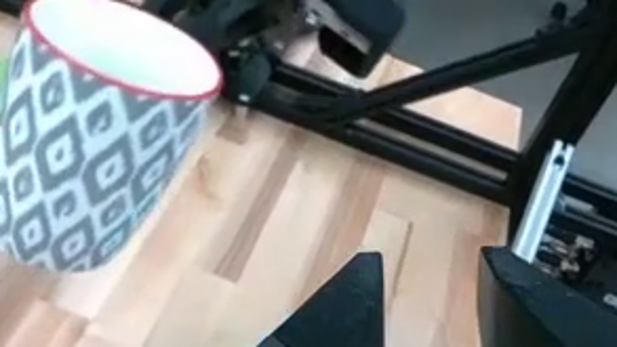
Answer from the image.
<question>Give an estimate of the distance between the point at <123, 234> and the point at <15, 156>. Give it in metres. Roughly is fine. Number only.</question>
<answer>0.06</answer>
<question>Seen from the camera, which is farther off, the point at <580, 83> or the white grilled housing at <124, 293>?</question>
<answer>Not in frame</answer>
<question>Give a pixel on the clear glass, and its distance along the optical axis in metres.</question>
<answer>No clear glass in this image</answer>
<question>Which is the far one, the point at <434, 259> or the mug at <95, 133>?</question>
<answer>point at <434, 259></answer>
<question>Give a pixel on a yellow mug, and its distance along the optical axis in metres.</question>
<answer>Not visible</answer>
